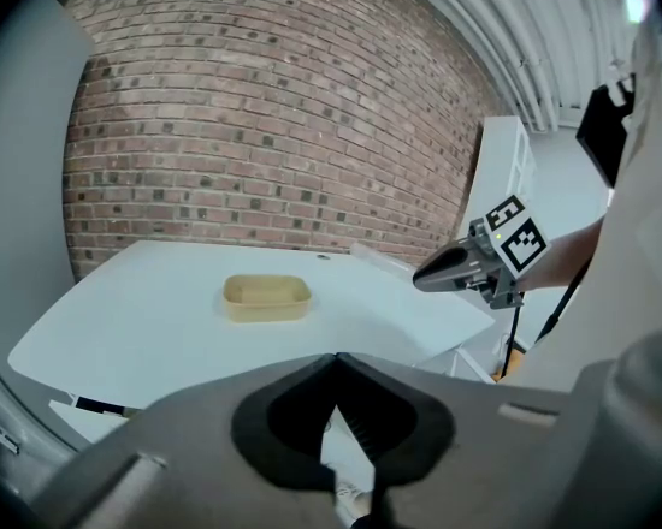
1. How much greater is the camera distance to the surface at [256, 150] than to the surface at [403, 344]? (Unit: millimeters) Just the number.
225
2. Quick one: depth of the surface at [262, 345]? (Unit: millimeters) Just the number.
278
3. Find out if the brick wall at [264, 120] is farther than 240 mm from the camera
yes
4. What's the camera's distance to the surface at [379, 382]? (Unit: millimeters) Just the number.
67
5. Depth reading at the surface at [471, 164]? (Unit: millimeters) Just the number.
1088
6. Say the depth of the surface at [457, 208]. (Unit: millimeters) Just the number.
1189
